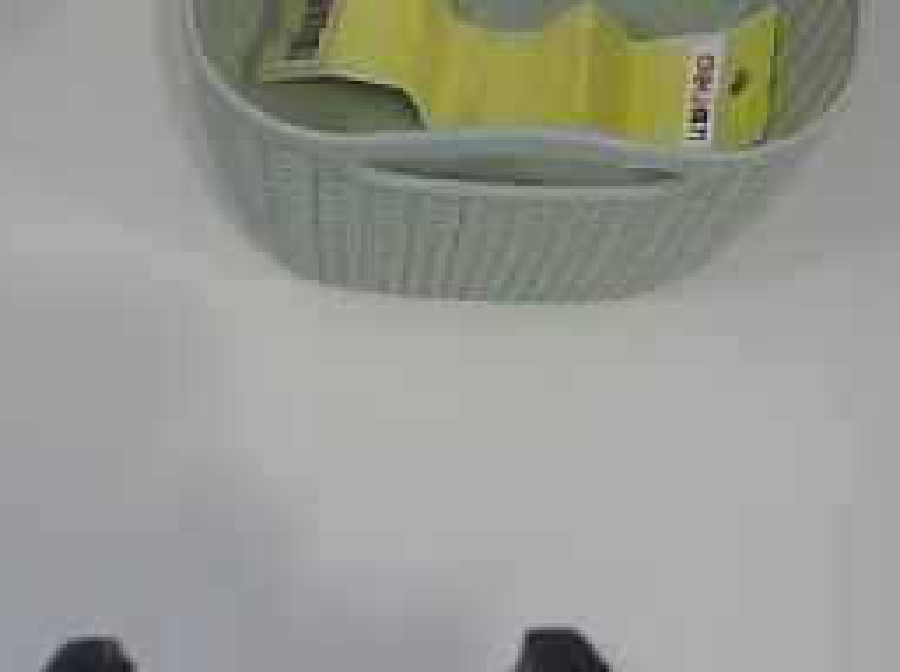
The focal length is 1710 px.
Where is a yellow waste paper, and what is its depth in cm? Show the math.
Location: (362, 22)
Edge pixels: (279, 28), (768, 90)
Apparent size = √((768 - 279)² + (90 - 28)²) = 493 px
Actual size ≈ 13.0 cm
Distance = focal length × actual size / apparent size = 1710 × 13.0 / 493 = 45.1 cm
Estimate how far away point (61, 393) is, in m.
0.428
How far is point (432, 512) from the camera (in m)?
0.415
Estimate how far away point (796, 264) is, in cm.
44.9
